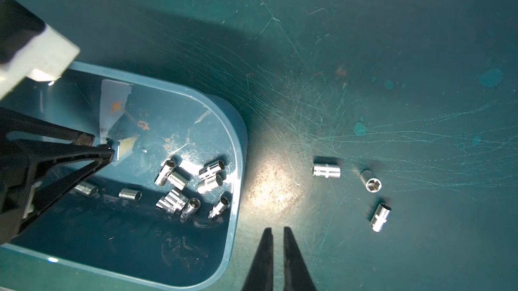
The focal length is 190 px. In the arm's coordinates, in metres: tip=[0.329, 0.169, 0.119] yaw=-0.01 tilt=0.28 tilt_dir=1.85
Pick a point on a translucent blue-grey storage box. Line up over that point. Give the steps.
Translucent blue-grey storage box: pixel (100, 233)
Where the gripper would land: (287, 167)
Error right in the picture ≈ -0.192 m
Error up in the picture ≈ -0.063 m
Picture right, in the arm's axes = (cos(yaw), sin(yaw)) = (cos(-0.01), sin(-0.01)) = (1.000, -0.010)
Picture up, in the arm's axes = (-sin(yaw), cos(yaw)) = (0.010, 1.000)
Move = error right · picture right + error up · picture up = -0.192 · (1.000, -0.010) + (-0.063) · (0.010, 1.000) = (-0.193, -0.061) m
Target = tip + move = (0.329, 0.169) + (-0.193, -0.061) = (0.136, 0.108) m
Length of the move = √((-0.193)² + (-0.061)²) = 0.202 m
Lined up already (within 0.02 m)? 0.202 ≥ 0.02, so no
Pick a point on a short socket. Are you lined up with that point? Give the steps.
Short socket: pixel (210, 183)
Where the gripper would land: (287, 167)
Error right in the picture ≈ -0.079 m
Error up in the picture ≈ -0.015 m
Picture right, in the arm's axes = (cos(yaw), sin(yaw)) = (cos(-0.01), sin(-0.01)) = (1.000, -0.010)
Picture up, in the arm's axes = (-sin(yaw), cos(yaw)) = (0.010, 1.000)
Move = error right · picture right + error up · picture up = -0.079 · (1.000, -0.010) + (-0.015) · (0.010, 1.000) = (-0.079, -0.014) m
Target = tip + move = (0.329, 0.169) + (-0.079, -0.014) = (0.250, 0.155) m
Length of the move = √((-0.079)² + (-0.014)²) = 0.080 m
Lined up (within 0.02 m)? 0.080 ≥ 0.02, so no
